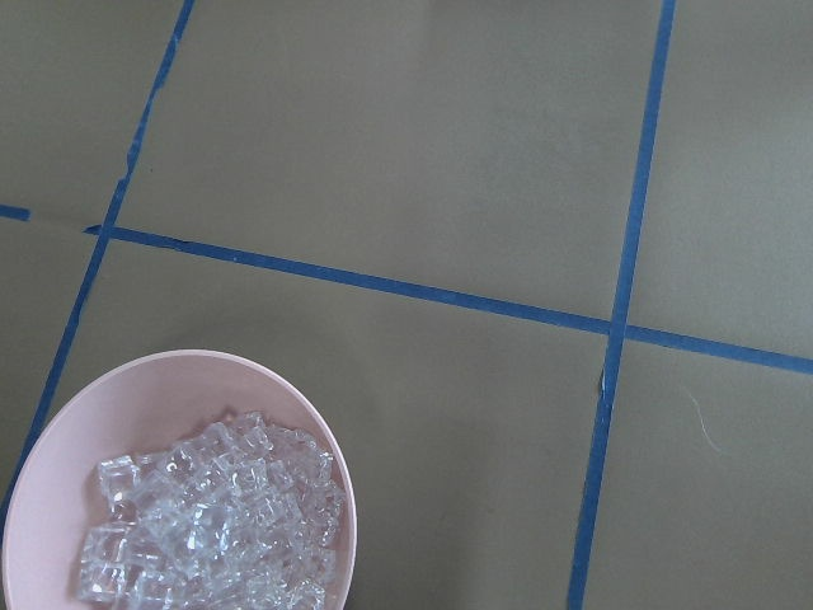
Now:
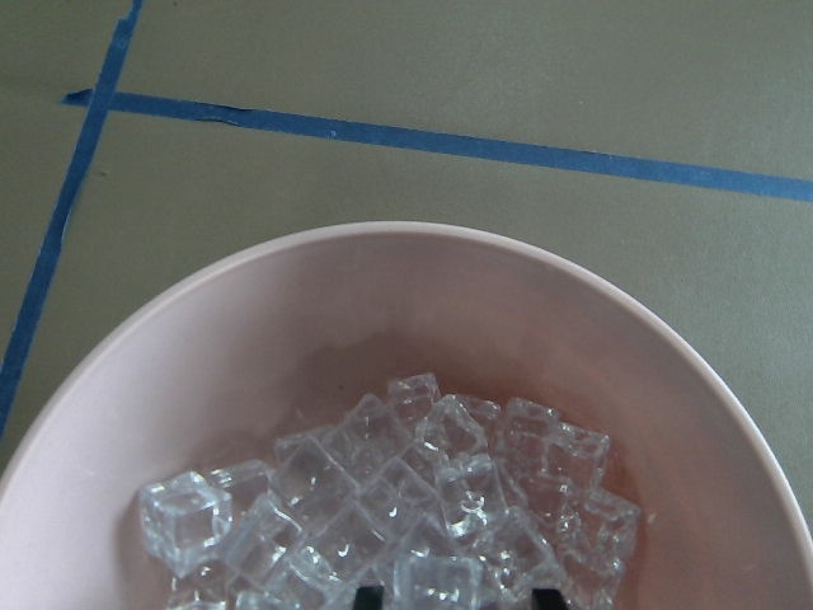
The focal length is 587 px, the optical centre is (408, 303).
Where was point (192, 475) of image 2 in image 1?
[127, 457]
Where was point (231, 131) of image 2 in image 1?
[177, 255]
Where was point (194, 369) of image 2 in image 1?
[120, 406]
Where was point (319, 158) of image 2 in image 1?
[224, 274]
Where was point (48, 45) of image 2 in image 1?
[79, 194]
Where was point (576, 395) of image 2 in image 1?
[313, 432]
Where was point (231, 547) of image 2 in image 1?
[137, 494]
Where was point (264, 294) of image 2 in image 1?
[149, 375]
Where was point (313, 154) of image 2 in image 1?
[221, 271]
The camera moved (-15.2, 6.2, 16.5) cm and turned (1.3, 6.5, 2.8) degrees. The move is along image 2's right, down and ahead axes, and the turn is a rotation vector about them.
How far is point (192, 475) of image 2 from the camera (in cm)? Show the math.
Match in image 1: (127, 457)
Lens distortion: small
Corrected for the turn = (127, 457) rotated by (-1.3, -6.5, -2.8) degrees = (47, 498)
Shift in x = 47 - 192 = -145 px
Pixels from centre = 47 - 408 = -361 px
Depth = (focal length × move right - pixels from centre × move ahead) / shift = (587 × (-15.2) - (-361) × 16.5) / (-145) = (-8922.4 - (-5956.5)) / (-145) = -2965.9 / (-145) = 20.5 cm
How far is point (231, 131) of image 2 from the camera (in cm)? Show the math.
Match in image 1: (177, 255)
Lens distortion: small
Corrected for the turn = (177, 255) rotated by (-1.3, -6.5, -2.8) degrees = (95, 280)
Shift in y = 280 - 131 = 149 px
Pixels from centre = 280 - 303 = -23 px
Depth = (focal length × move down - pixels from centre × move ahead) / shift = (587 × 6.2 - (-23) × 16.5) / 149 = (3639.4 - (-379.5)) / 149 = 4018.9 / 149 = 27.0 cm
